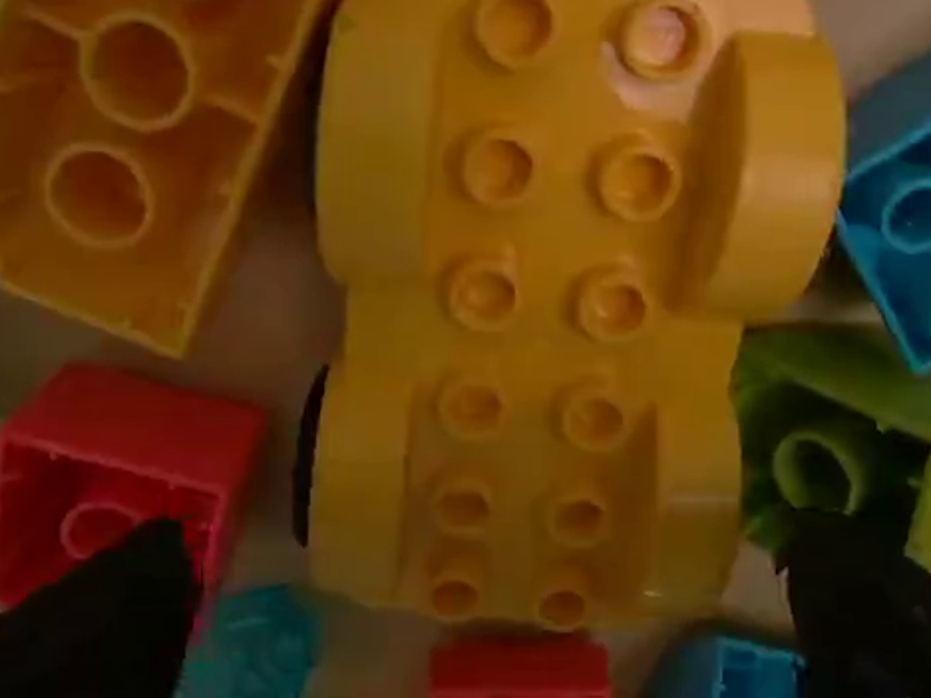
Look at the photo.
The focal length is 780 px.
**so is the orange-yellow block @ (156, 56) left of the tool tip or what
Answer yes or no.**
yes

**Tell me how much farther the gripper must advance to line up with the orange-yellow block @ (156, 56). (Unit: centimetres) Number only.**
2.3

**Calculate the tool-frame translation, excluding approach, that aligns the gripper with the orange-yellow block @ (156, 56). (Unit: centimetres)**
left 4.0, up 5.5

